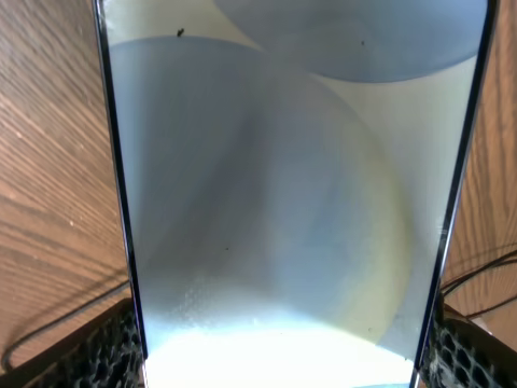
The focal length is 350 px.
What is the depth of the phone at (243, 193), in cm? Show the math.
Actual size ≈ 7.5 cm
Edges: (119, 193), (458, 193)
Size in pixels = 458 - 119 = 339 px
Distance from the camera = focal length × actual size / size in pixels = 350 × 7.5 / 339 = 7.7 cm
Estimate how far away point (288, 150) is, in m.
0.074
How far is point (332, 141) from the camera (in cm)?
7.4
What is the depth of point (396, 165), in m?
0.075
